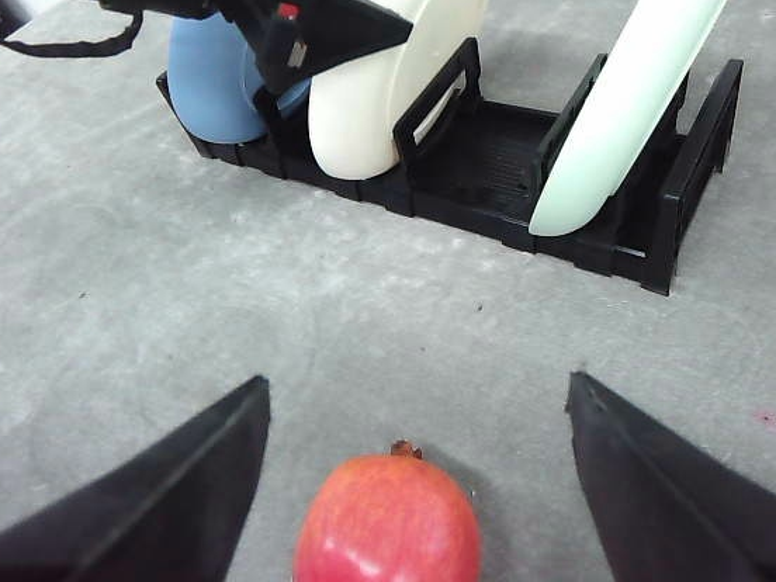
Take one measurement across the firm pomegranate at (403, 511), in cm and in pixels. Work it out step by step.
True size ≈ 6.7 cm
Opposite edges: (308, 511), (473, 511)
Size in pixels = 473 - 308 = 165 px
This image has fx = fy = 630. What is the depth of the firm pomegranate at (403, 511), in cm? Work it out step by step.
Depth = focal length * true size / size in pixels = 630 * 6.7 / 165 = 25.6 cm
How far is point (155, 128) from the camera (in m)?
0.591
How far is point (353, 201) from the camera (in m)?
0.468
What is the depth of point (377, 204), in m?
0.460
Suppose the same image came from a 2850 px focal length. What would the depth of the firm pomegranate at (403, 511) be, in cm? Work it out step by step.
Depth = focal length * true size / size in pixels = 2850 * 6.7 / 165 = 115.7 cm
